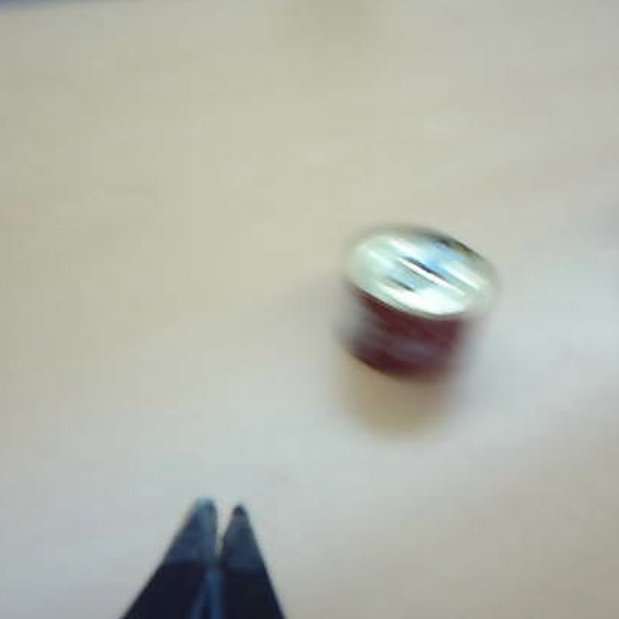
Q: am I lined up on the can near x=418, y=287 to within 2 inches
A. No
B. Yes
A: A. No
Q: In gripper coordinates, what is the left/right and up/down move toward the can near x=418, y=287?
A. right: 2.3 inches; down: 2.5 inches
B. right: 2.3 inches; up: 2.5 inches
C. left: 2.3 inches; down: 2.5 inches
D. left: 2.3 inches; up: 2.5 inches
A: A. right: 2.3 inches; down: 2.5 inches
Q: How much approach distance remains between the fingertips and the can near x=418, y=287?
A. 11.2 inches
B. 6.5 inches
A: B. 6.5 inches
